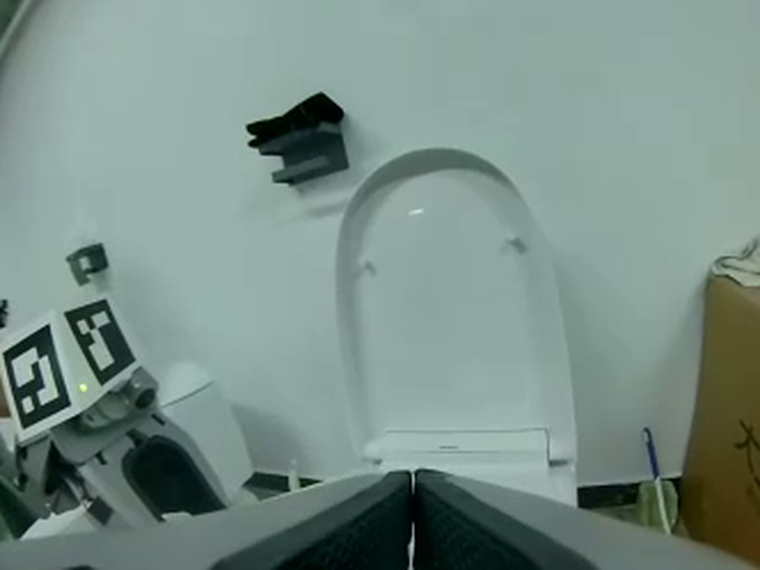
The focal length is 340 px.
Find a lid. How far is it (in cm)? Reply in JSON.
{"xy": [449, 321], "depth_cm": 56.6}
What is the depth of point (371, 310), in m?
0.606
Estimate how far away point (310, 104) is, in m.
0.612
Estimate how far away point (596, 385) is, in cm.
73.7
